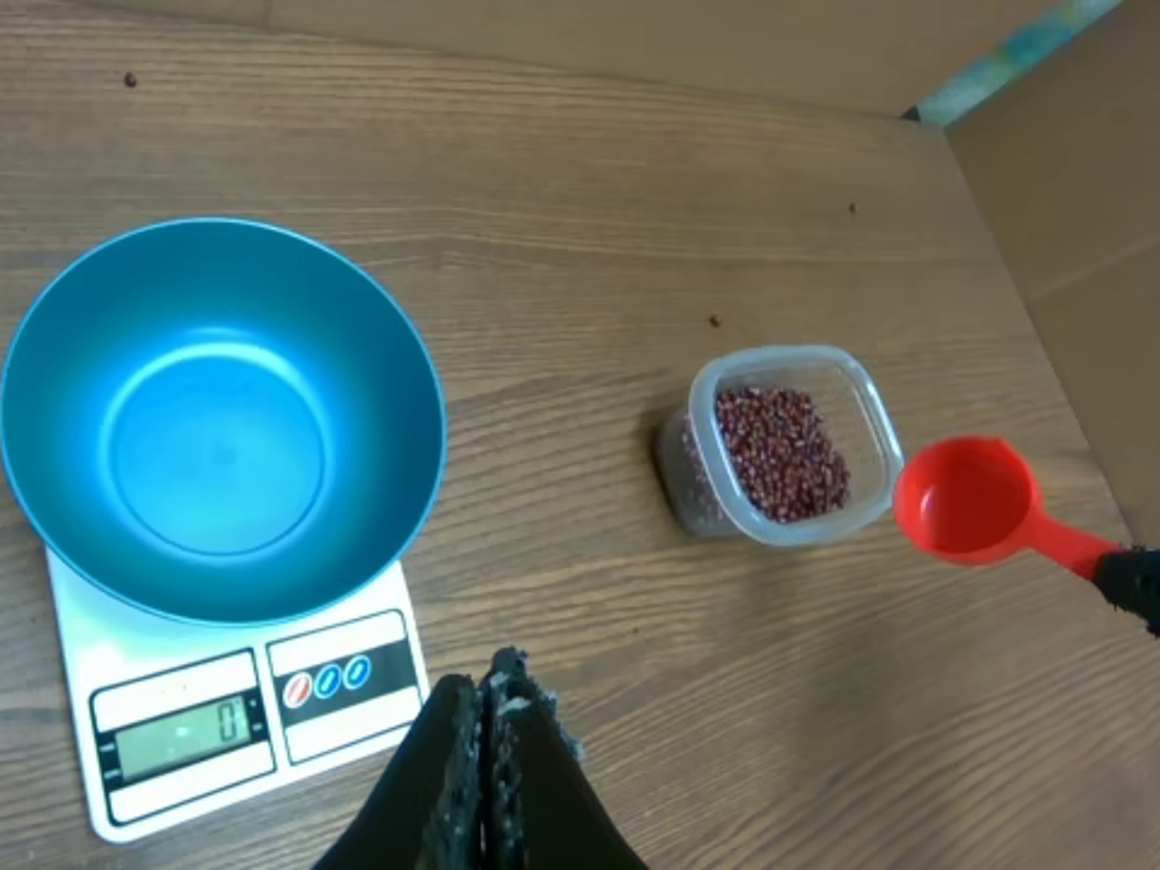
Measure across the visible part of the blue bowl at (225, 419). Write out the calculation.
Actual size ≈ 16.5 cm
Edges: (21, 322), (421, 522)
Size in the image = √((421 − 21)² + (522 − 322)²) = 447 px
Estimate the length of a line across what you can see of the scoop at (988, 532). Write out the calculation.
Actual size ≈ 5.3 cm
Edges: (959, 564), (1035, 483)
Size in the image = √((1035 − 959)² + (564 − 483)²) = 111 px
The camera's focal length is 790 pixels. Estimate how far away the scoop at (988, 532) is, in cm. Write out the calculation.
Distance = focal length × actual size / size in the image = 790 × 5.3 / 111 = 37.7 cm
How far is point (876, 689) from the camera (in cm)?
53.8
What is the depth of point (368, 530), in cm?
34.2
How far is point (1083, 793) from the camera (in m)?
0.596
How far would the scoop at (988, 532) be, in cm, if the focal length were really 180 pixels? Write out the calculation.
Distance = focal length × actual size / size in the image = 180 × 5.3 / 111 = 8.6 cm
